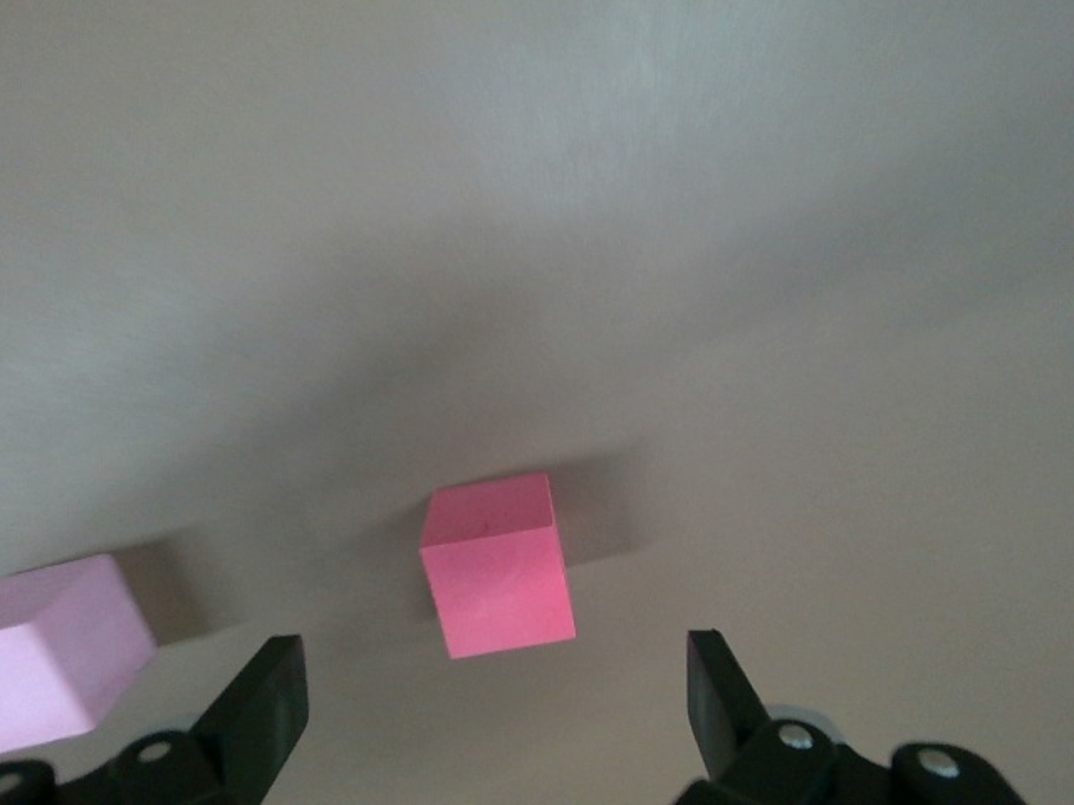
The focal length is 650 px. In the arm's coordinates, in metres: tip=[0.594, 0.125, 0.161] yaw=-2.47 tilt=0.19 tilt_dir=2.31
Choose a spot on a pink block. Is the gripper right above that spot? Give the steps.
Pink block: pixel (76, 638)
Going straight down, the gripper lands at: (511, 423)
Error right in the image ≈ -0.211 m
Error up in the image ≈ -0.093 m
Image right, in the arm's axes = (cos(yaw), sin(yaw)) = (cos(-2.47), sin(-2.47)) = (-0.783, -0.622)
Image up, in the arm's axes = (-sin(yaw), cos(yaw)) = (0.622, -0.783)
Move = error right × image right + error up × image up = -0.211 × (-0.783, -0.622) + (-0.093) × (0.622, -0.783) = (0.107, 0.204) m
Goal = tip + move = (0.594, 0.125) + (0.107, 0.204) = (0.701, 0.329) m
Distance to move = √(0.107² + 0.204²) = 0.230 m
Lined up (within 0.02 m)? 0.230 ≥ 0.02, so no
